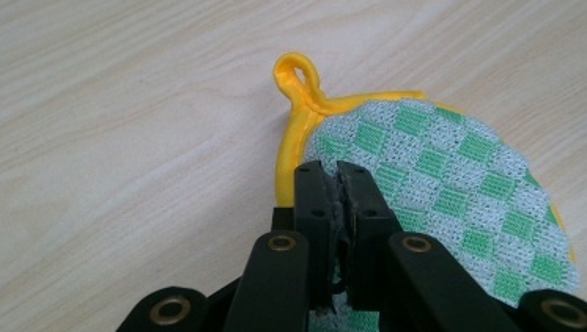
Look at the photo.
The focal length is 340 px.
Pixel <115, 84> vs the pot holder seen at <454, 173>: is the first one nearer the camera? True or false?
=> false
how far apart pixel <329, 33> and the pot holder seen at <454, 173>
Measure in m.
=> approximately 0.094 meters
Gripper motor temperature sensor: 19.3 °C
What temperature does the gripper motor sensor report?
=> The gripper motor sensor reports a temperature of 19.3 °C.
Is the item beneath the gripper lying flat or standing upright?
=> Lying flat
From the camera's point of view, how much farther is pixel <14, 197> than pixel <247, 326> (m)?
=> approximately 0.103 meters
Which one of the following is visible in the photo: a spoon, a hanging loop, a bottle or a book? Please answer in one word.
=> Loop
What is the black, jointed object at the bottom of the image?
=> A robotic gripper
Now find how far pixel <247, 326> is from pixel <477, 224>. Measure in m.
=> approximately 0.099 meters
